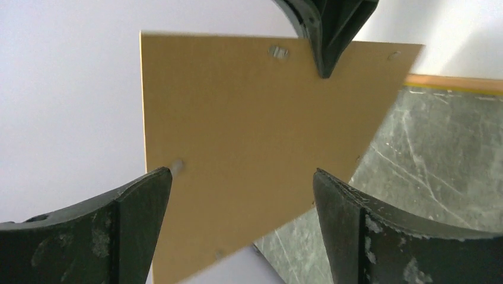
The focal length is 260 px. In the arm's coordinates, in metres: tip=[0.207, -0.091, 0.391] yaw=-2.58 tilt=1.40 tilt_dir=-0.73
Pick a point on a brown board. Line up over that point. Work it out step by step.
Brown board: at (259, 122)
Where the gripper would land: (488, 212)
Gap right in the image ≈ -0.060 m
Gap up in the image ≈ 0.071 m
Image right, in the arm's axes = (cos(yaw), sin(yaw)) = (cos(-2.58), sin(-2.58)) = (-0.846, -0.533)
Image up, in the arm's axes = (-sin(yaw), cos(yaw)) = (0.533, -0.846)
Move = gap right × image right + gap up × image up = -0.060 × (-0.846, -0.533) + 0.071 × (0.533, -0.846) = (0.089, -0.028) m
Goal = tip + move = (0.207, -0.091) + (0.089, -0.028) = (0.296, -0.119) m
Distance to move = √(0.089² + (-0.028)²) = 0.093 m
Lined up to begin with (within 0.02 m)? 0.093 ≥ 0.02, so no
